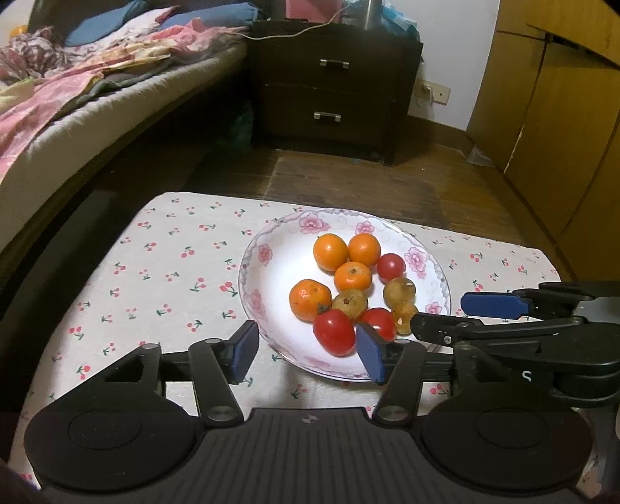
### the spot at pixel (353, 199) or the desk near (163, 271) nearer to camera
desk near (163, 271)

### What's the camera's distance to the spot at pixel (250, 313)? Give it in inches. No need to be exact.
8

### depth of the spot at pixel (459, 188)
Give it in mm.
1013

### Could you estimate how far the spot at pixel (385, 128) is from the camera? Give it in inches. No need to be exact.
37

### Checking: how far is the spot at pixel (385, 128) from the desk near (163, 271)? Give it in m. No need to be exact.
0.93

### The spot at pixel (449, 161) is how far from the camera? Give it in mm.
1176

